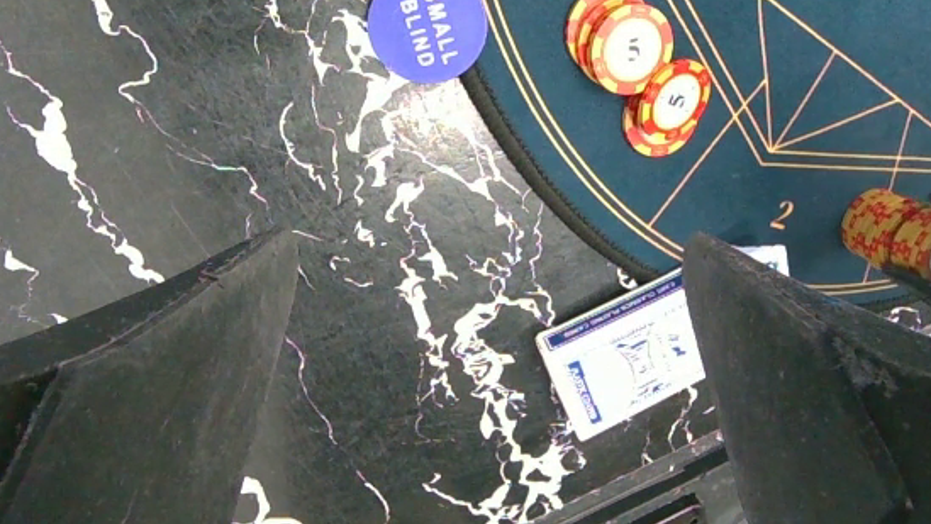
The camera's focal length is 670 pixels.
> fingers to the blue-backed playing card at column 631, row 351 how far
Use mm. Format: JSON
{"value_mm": 219}
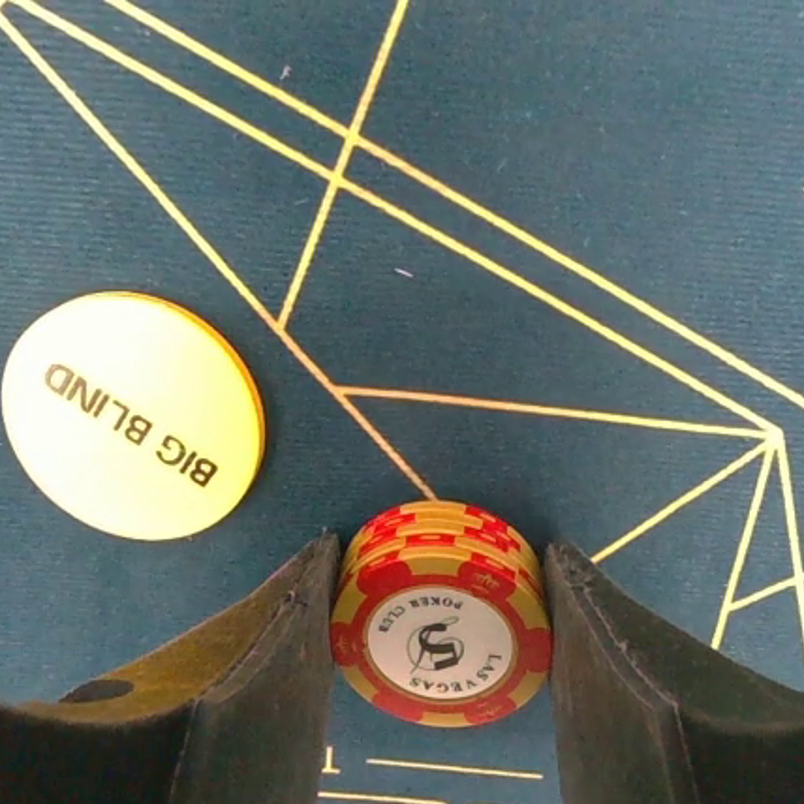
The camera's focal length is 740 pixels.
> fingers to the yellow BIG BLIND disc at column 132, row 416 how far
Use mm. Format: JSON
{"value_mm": 65}
